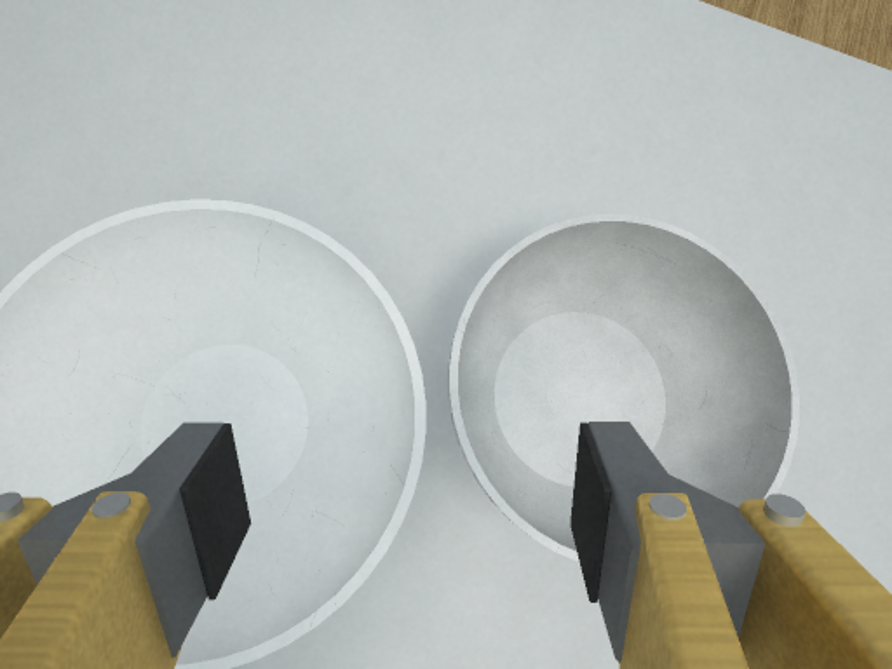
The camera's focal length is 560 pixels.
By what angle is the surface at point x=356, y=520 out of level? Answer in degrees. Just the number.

45

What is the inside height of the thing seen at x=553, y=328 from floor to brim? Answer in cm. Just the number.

5.0

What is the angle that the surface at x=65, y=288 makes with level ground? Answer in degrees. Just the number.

51

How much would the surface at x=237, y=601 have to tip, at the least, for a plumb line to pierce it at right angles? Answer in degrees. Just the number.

43

